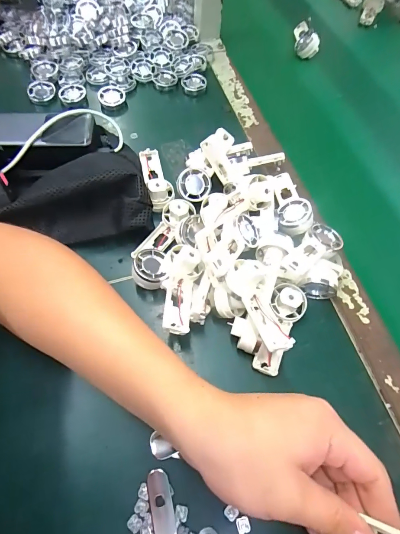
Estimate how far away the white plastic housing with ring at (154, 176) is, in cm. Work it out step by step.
Edge pixels: (145, 149), (163, 208)
Physical size ≈ 7.9 cm
Size in the image = √((163 − 145)² + (208 − 149)²) = 62 px
Focal length ≈ 320 px
Depth = focal length × physical size ÷ size in the image = 320 × 7.9 ÷ 62 = 40.8 cm
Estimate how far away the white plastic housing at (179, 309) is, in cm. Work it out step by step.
Edge pixels: (180, 278), (175, 334)
Physical size ≈ 5.4 cm
Size in the image = √((180 − 175)² + (334 − 278)²) = 56 px
Depth = focal length × physical size ÷ size in the image = 320 × 5.4 ÷ 56 = 30.9 cm
